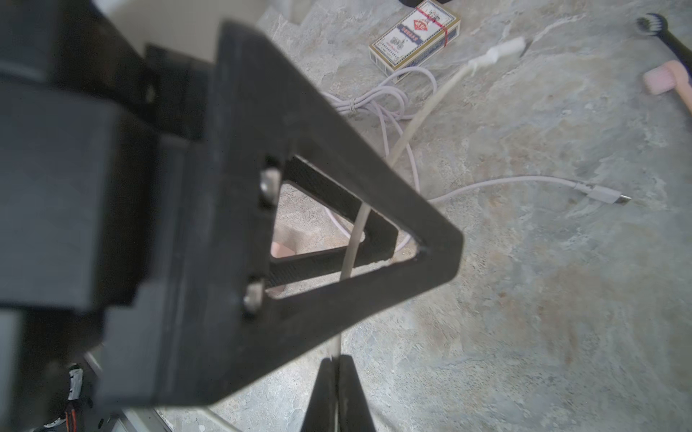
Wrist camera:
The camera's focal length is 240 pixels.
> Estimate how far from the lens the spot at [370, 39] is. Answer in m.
I'd say 0.340m.
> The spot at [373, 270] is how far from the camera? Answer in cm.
I'd estimate 6.7cm.
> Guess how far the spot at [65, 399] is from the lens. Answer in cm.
Approximately 30.7cm.
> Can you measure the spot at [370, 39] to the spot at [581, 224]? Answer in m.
They're about 0.322m apart.
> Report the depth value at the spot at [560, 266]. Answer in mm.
Close to 194mm.
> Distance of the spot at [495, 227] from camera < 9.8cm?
nope
